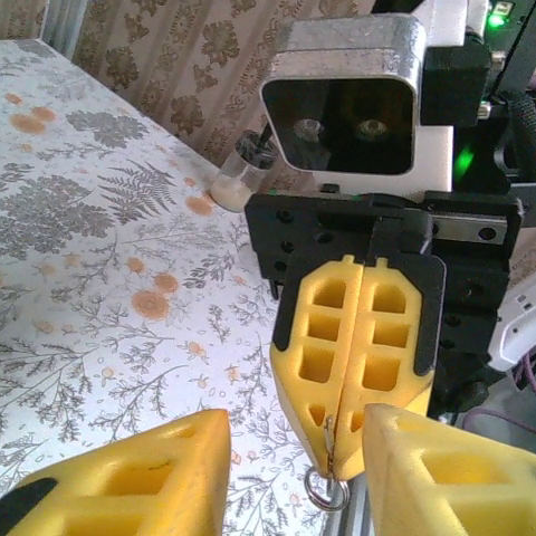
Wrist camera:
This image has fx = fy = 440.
The sideways and vertical offset from the gripper's axis to the key at (329, 434) is 1.0 cm right and 2.4 cm down.
Looking down the gripper's axis, the fingertips are behind the key at (329, 434) by 2.0 cm.
